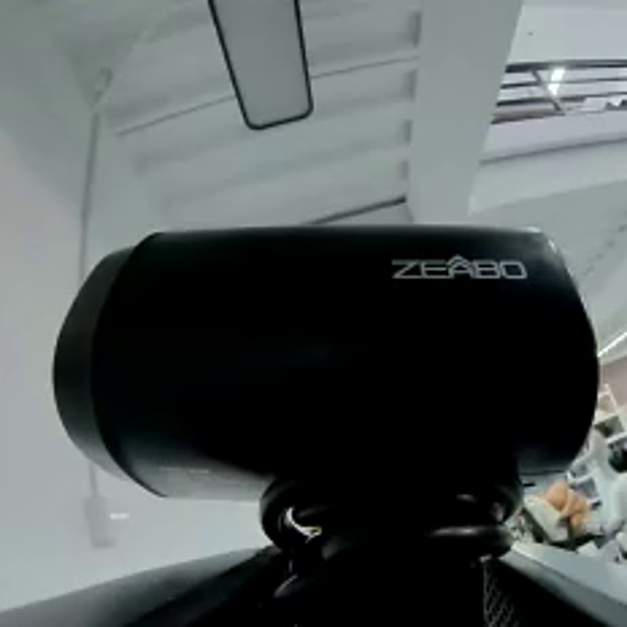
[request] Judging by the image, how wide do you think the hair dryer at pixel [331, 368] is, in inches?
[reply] 2.6 in.
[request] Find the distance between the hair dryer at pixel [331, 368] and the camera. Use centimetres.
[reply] 9.6 cm.
